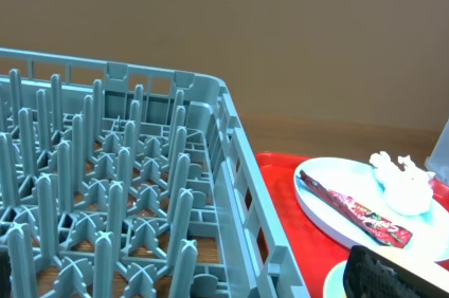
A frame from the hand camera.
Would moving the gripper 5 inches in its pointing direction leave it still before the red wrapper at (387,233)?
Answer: Yes.
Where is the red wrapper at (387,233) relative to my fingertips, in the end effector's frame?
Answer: 9.0 inches to the right; 7.1 inches down; 8.7 inches forward.
